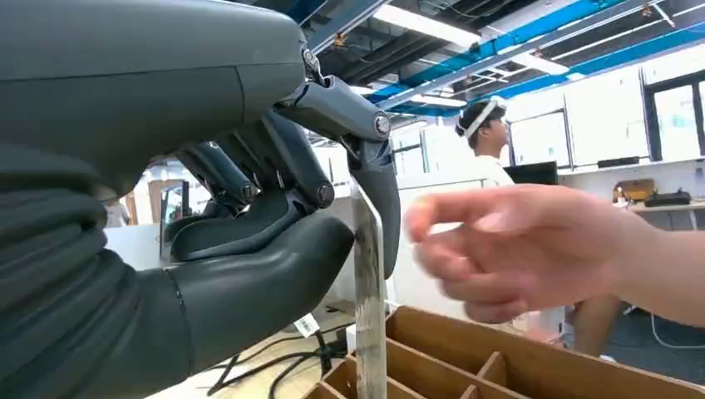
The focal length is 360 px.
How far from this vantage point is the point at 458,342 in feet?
0.745

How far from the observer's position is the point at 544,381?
181 mm

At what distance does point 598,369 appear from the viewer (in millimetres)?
163

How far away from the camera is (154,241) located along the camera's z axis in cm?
144.5

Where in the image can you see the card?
[368,316]

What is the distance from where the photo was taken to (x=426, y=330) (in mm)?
251

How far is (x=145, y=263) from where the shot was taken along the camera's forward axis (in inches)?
55.77
